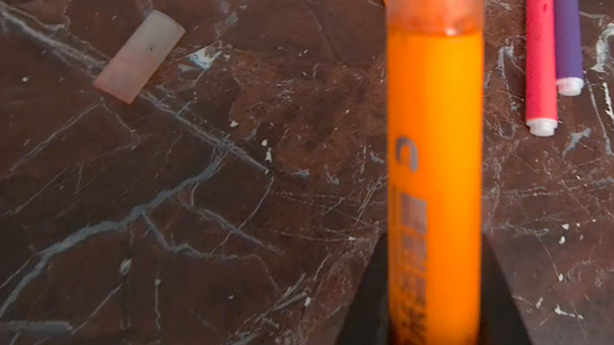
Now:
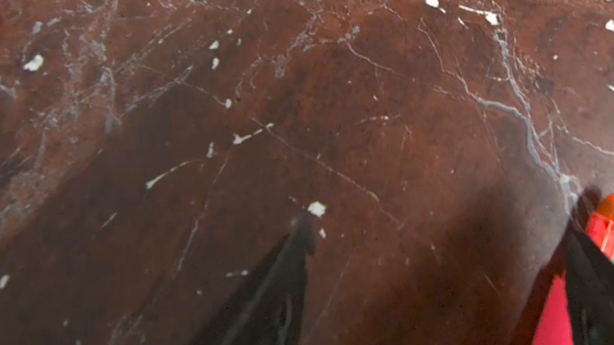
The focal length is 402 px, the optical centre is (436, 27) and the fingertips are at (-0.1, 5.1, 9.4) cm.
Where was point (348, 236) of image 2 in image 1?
out of view
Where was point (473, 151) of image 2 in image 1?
out of view
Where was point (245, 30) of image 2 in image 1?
[587, 232]
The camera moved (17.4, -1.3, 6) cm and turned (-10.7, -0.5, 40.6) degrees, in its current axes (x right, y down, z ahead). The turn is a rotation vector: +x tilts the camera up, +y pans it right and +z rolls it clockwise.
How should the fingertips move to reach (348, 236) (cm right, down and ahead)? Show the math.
Same point in image 1: out of view, so can't triangulate
Estimated depth ≈ 12.4 cm
Right of the camera ≈ -2.7 cm
Down from the camera ≈ 6.0 cm
From the fingertips = (right, down, depth) - fingertips = (-2.7, 6.0, 12.4) - (-0.1, 5.1, 9.4) = (-2.6, 0.9, 3.0) cm
Between the fingers? no
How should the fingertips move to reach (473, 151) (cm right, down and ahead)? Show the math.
Same point in image 1: out of view, so can't triangulate
Estimated depth ≈ 12.9 cm
Right of the camera ≈ 1.2 cm
Down from the camera ≈ 3.7 cm
From the fingertips = (right, down, depth) - fingertips = (1.2, 3.7, 12.9) - (-0.1, 5.1, 9.4) = (1.3, -1.4, 3.5) cm
Between the fingers? no
